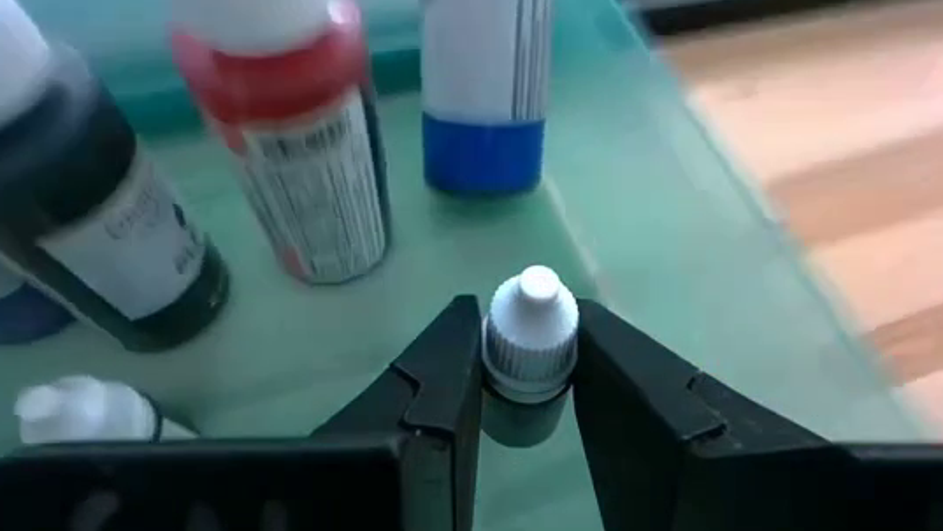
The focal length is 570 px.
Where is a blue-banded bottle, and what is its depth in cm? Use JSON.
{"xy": [485, 51], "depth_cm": 14.2}
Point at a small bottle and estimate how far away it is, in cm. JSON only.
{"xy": [529, 341], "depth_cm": 9.0}
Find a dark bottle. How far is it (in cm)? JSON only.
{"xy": [69, 199], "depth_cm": 9.7}
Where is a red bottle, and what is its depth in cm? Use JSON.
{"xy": [297, 138], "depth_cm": 10.9}
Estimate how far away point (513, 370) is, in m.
0.094
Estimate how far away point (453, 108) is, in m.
0.153
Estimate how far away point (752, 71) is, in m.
0.216
